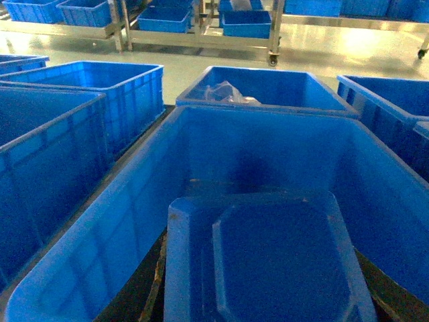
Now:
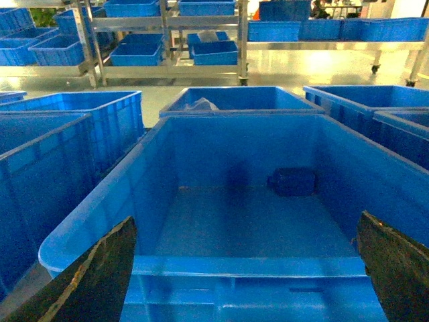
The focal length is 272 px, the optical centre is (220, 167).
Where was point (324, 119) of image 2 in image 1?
[355, 126]
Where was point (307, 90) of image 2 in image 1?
[341, 80]
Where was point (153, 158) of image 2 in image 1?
[162, 158]
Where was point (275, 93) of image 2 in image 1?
[305, 80]
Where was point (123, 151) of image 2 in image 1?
[138, 131]
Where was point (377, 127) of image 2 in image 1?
[415, 141]
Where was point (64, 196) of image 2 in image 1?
[72, 182]
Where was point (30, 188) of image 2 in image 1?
[35, 177]
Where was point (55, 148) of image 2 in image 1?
[65, 133]
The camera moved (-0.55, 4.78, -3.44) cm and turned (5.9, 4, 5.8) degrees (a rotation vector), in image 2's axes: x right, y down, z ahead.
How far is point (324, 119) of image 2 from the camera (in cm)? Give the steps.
Match in image 1: (355, 126)
Lens distortion: small
With the camera's turn undone = (355, 126) rotated by (-5.9, -4, -5.8) degrees = (327, 143)
Parallax in y = 143 - 119 = 24 px
Pixels from centre = 143 - 167 = -24 px
Depth = (focal length * move down - pixels from centre * move ahead) / parallax = (272 * 4.78 - (-24) * (-3.44)) / 24 = (1300.16 - 82.56) / 24 = 1217.6 / 24 = 50.7 cm
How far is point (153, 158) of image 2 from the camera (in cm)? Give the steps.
Match in image 1: (162, 158)
Lens distortion: small
With the camera's turn undone = (162, 158) rotated by (-5.9, -4, -5.8) degrees = (142, 193)
Parallax in y = 193 - 158 = 35 px
Pixels from centre = 193 - 167 = 26 px
Depth = (focal length * move down - pixels from centre * move ahead) / parallax = (272 * 4.78 - 26 * (-3.44)) / 35 = (1300.16 - (-89.44)) / 35 = 1389.6 / 35 = 39.7 cm
